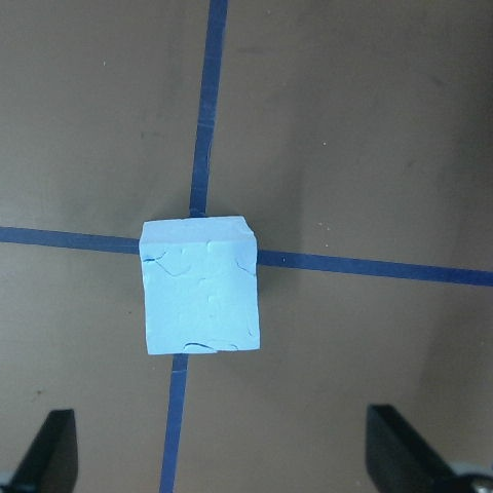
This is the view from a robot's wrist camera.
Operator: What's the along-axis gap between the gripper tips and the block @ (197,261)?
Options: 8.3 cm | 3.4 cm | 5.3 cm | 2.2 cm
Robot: 8.3 cm
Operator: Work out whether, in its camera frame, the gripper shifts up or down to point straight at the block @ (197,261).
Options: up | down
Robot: up
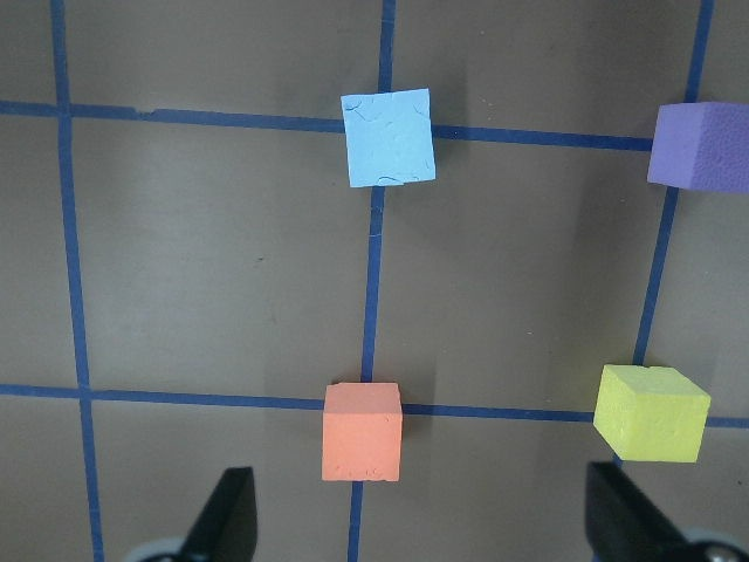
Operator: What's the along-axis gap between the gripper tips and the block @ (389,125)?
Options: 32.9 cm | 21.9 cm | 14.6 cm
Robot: 21.9 cm
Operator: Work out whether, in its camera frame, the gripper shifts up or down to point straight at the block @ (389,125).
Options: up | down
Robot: up
